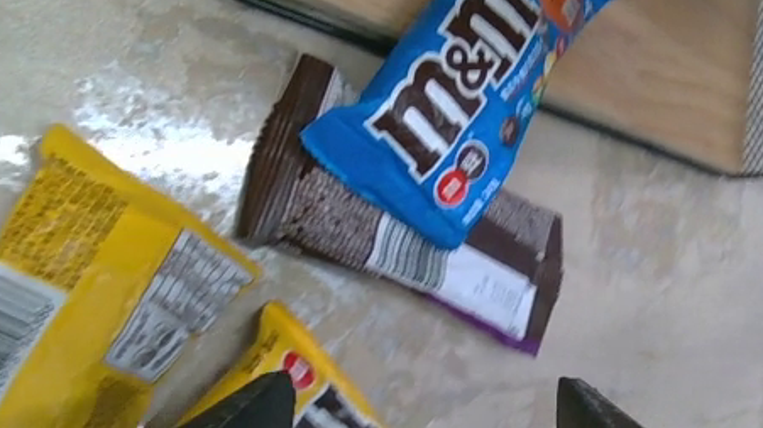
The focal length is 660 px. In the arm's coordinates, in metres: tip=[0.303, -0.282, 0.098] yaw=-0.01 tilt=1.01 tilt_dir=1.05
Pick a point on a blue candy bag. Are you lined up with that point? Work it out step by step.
Blue candy bag: at (427, 142)
Spot straight below the gripper: (290, 360)
Error right in the picture ≈ 0.034 m
Error up in the picture ≈ 0.067 m
Picture right, in the arm's axes = (cos(yaw), sin(yaw)) = (cos(-0.01), sin(-0.01)) = (1.000, -0.010)
Picture up, in the arm's axes = (-sin(yaw), cos(yaw)) = (0.010, 1.000)
Move = error right * picture right + error up * picture up = 0.034 * (1.000, -0.010) + 0.067 * (0.010, 1.000) = (0.035, 0.067) m
Goal = tip + move = (0.303, -0.282) + (0.035, 0.067) = (0.338, -0.215) m
Length of the move = sqrt(0.035^2 + 0.067^2) = 0.076 m
Lined up (within 0.02 m)? 0.076 >= 0.02, so no
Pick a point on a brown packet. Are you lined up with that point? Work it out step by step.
Brown packet: at (499, 279)
Spot straight below the gripper: (290, 360)
Error right in the picture ≈ 0.084 m
Error up in the picture ≈ 0.025 m
Picture right, in the arm's axes = (cos(yaw), sin(yaw)) = (cos(-0.01), sin(-0.01)) = (1.000, -0.010)
Picture up, in the arm's axes = (-sin(yaw), cos(yaw)) = (0.010, 1.000)
Move = error right * picture right + error up * picture up = 0.084 * (1.000, -0.010) + 0.025 * (0.010, 1.000) = (0.084, 0.024) m
Goal = tip + move = (0.303, -0.282) + (0.084, 0.024) = (0.387, -0.258) m
Length of the move = sqrt(0.084^2 + 0.024^2) = 0.087 m
Lined up (within 0.02 m)? 0.087 >= 0.02, so no
